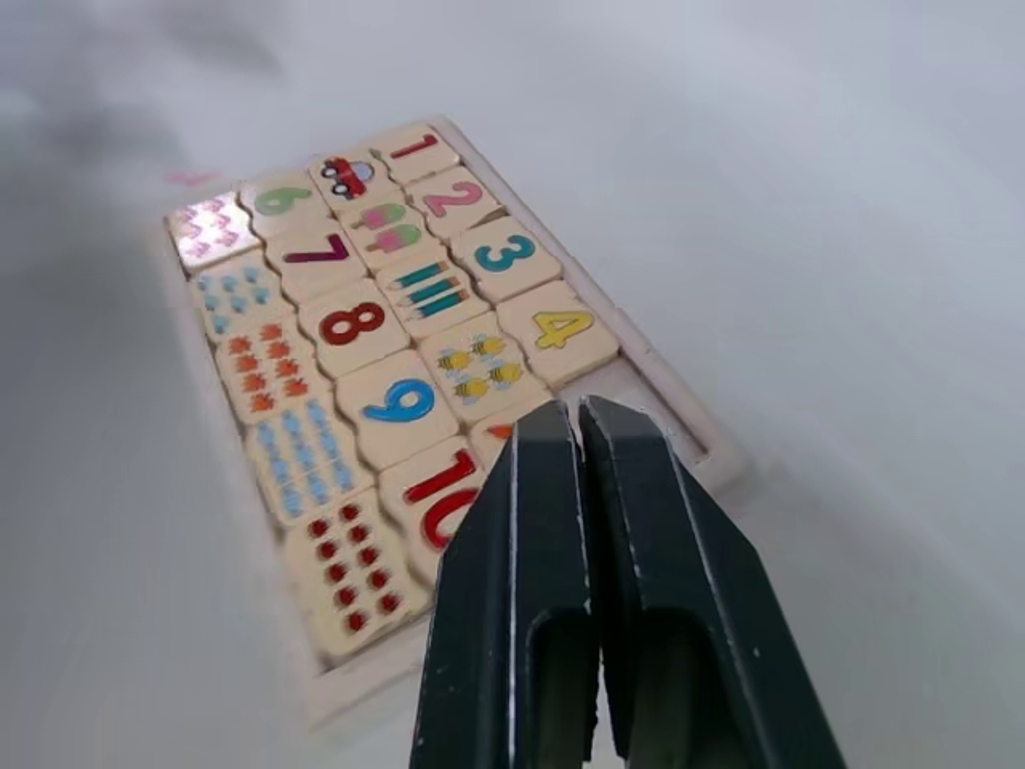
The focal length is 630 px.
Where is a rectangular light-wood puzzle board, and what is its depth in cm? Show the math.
Location: (389, 311)
Endpoints: (229, 476), (590, 280)
Size in pixels = sqrt((590 - 229)**2 + (476 - 280)**2) = 411 px
True size ~ 12.7 cm
Depth = focal length * true size / size in pixels = 630 * 12.7 / 411 = 19.5 cm
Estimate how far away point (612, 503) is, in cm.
7.0
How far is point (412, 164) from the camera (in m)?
0.250
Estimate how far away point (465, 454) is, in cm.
17.3
